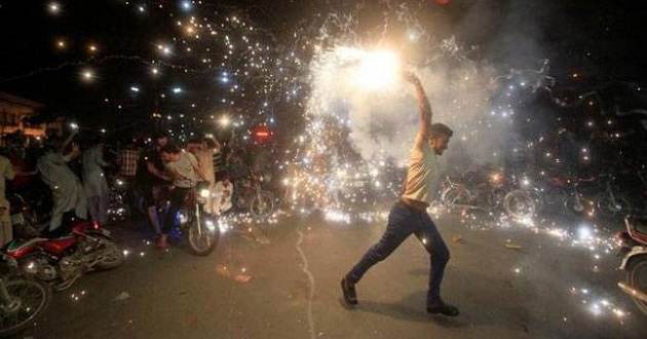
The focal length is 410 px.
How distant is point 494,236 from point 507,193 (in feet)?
11.5

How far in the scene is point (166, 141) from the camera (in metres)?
8.18

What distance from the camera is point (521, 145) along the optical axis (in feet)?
54.5

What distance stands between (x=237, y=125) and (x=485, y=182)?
28.6 ft

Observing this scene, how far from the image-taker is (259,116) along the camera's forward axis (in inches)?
614

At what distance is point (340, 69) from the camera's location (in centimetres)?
1455

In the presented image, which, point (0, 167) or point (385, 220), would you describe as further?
point (385, 220)

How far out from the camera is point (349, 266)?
6703 mm

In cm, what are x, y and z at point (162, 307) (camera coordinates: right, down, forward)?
(-198, 170, 507)

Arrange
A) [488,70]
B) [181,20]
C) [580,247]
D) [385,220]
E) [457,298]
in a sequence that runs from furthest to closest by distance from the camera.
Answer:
[488,70] > [181,20] > [385,220] > [580,247] > [457,298]

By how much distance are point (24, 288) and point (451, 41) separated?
14.8 metres

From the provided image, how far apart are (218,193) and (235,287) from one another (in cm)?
503

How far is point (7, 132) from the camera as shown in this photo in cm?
1436

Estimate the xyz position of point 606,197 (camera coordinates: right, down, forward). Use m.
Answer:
(8.18, 0.82, 11.91)

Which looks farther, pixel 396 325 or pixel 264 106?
pixel 264 106

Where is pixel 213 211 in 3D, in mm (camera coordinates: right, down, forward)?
(-2722, 1026, 10148)

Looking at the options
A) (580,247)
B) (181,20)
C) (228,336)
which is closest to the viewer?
(228,336)

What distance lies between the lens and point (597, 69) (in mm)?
14594

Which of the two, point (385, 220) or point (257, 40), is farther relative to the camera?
point (257, 40)

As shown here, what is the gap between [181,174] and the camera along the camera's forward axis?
25.3 ft

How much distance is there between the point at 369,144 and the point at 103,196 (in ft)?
34.5

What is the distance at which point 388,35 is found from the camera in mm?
14133

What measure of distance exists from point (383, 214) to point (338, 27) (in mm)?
7097
